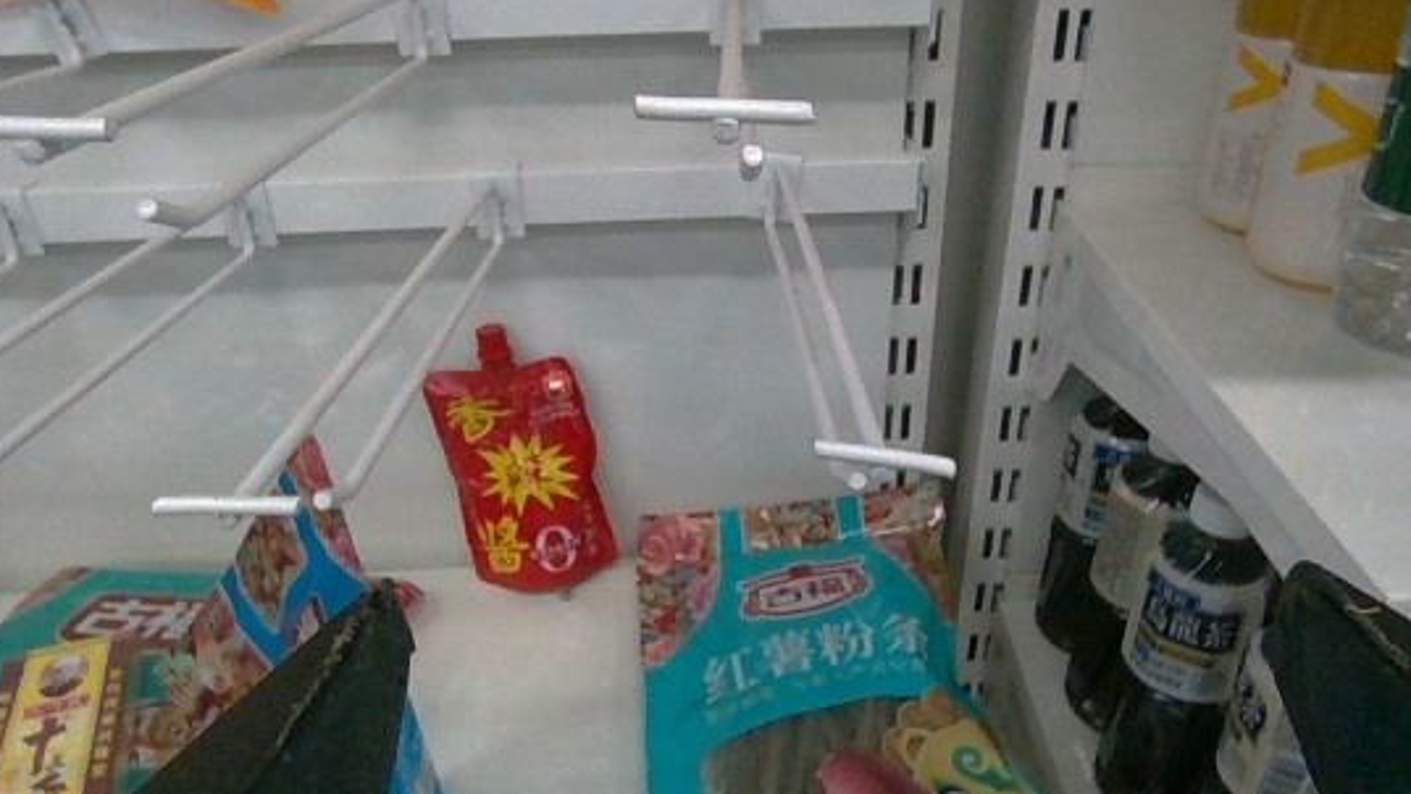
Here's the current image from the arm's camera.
Q1. Were the photo printed and hung upside down on a wall, which of the dark cola bottle at column 1194, row 621 or the red pouch would be seen nearer the ceiling?
A1. The dark cola bottle

Q2. Wiping the photo from its right edge toward its left edge, which gets reached sooner, the red pouch or the dark cola bottle at column 1194, row 621?
A2. The dark cola bottle

Q3. If the image were rotated 180 degrees, which side of the dark cola bottle at column 1194, row 621 would the red pouch be on, left or right?
A3. Right

Q4. In a coordinate system for this image where y increases upward, would the dark cola bottle at column 1194, row 621 get a lower y value than the red pouch?
A4. Yes

